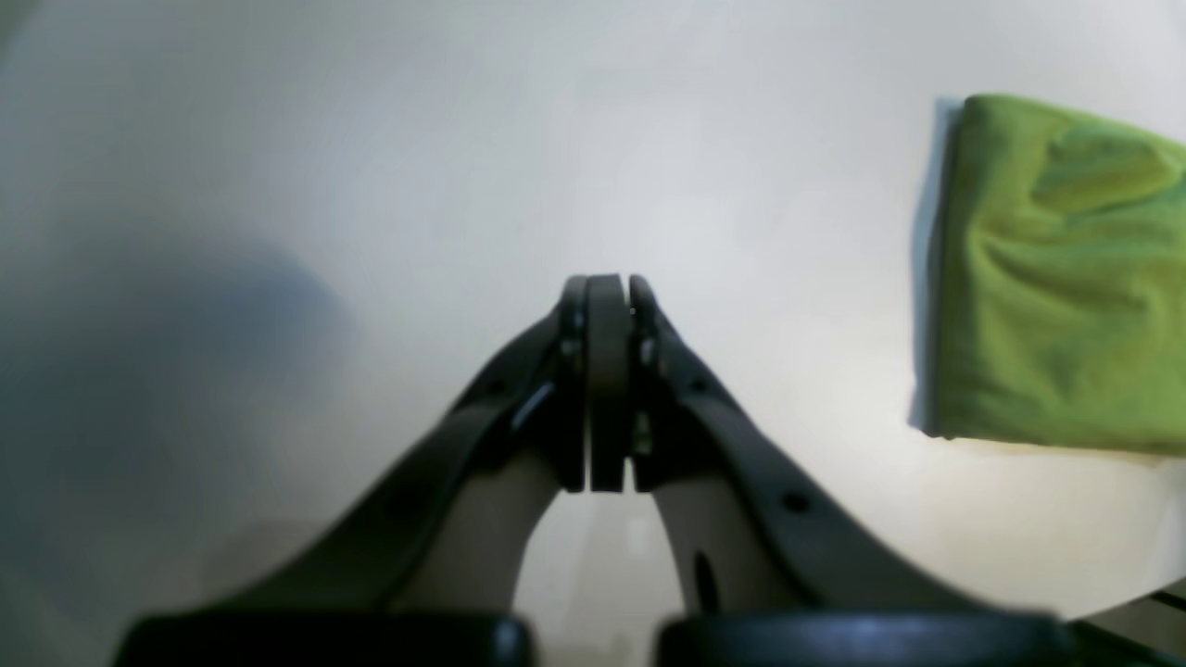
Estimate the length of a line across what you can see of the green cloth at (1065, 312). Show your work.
Physical span ~ 14.2 cm
Edges: (1058, 443), (1076, 112)
Span in the image = sqrt((1076 - 1058)**2 + (443 - 112)**2) = 331 px
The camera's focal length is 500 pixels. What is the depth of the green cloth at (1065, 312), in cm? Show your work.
Distance = focal length * physical span / span in the image = 500 * 14.2 / 331 = 21.5 cm
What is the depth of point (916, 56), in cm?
22.4
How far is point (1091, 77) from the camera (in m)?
0.233
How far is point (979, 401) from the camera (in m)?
0.201
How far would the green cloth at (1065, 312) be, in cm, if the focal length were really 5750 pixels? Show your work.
Distance = focal length * physical span / span in the image = 5750 * 14.2 / 331 = 246.7 cm
